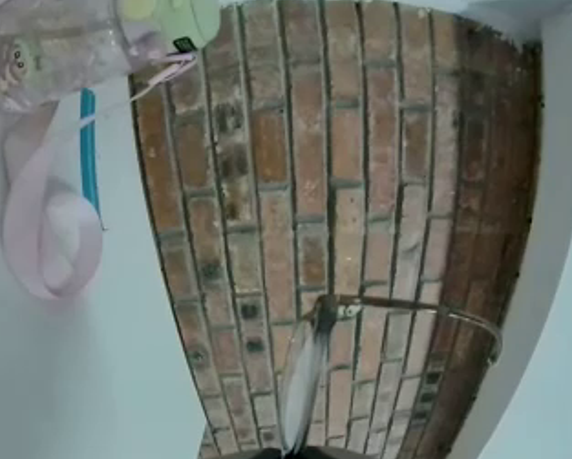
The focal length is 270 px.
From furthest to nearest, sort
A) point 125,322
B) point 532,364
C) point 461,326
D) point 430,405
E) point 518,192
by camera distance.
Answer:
1. point 430,405
2. point 461,326
3. point 518,192
4. point 532,364
5. point 125,322

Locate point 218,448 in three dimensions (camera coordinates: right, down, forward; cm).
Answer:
(-19.2, 57.0, 56.7)

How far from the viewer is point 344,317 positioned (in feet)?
1.633

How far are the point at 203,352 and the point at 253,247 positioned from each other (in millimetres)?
240

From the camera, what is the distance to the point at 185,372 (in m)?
0.483

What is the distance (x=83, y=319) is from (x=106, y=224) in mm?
128

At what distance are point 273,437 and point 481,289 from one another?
2.028 feet

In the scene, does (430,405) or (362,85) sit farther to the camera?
(430,405)

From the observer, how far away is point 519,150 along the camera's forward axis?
1.482ft

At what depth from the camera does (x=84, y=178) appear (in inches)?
11.37

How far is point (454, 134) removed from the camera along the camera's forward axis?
1.470ft

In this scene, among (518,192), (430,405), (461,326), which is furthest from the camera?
(430,405)

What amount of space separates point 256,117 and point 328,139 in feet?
0.369

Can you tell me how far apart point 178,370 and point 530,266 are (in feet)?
2.301

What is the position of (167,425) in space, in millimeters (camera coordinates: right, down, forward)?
(-211, 318, 367)

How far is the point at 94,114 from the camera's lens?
12.30 inches

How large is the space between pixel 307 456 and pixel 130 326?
0.353 m

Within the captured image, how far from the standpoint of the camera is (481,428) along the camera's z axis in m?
0.478

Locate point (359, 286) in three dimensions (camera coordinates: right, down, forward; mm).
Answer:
(135, 100, 490)

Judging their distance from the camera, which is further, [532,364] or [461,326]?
[461,326]

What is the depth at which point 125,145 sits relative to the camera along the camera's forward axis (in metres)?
0.395

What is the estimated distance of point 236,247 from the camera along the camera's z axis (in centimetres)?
46.6

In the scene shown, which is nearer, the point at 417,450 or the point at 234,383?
the point at 234,383
